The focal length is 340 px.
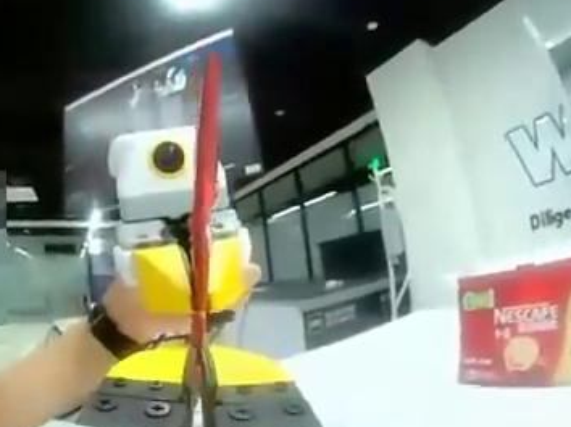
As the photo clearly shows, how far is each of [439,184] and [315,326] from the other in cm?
143.6

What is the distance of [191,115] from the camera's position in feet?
2.339

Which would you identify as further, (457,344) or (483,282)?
(457,344)

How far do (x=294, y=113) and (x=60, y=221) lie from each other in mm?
3734

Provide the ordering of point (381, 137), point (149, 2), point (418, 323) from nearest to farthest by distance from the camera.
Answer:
point (418, 323) < point (149, 2) < point (381, 137)

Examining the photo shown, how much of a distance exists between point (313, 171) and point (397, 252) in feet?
7.590

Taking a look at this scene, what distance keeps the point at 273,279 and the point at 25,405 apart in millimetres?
5223

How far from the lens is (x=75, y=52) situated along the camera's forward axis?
197.2 centimetres

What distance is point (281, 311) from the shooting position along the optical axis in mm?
2389

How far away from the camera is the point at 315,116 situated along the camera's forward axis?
12.202ft

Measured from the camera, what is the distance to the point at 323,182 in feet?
14.935

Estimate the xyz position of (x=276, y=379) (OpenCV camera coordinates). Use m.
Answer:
(0.000, 0.050, 0.096)

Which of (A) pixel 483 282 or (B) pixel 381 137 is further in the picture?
(B) pixel 381 137

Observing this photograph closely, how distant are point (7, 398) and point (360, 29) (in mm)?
2888

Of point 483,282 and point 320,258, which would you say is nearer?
point 483,282

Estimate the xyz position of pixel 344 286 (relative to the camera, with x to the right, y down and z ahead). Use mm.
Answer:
(468, 555, 2581)

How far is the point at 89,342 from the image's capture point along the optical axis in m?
0.278

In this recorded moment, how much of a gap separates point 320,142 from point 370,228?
129.7 centimetres

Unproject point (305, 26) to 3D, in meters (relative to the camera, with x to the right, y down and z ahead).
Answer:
(0.218, -1.377, 2.295)

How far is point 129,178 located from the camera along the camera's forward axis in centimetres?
22.8

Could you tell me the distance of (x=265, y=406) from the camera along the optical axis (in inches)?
3.22

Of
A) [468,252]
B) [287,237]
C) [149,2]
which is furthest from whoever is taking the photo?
[287,237]

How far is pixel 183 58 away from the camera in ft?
2.399
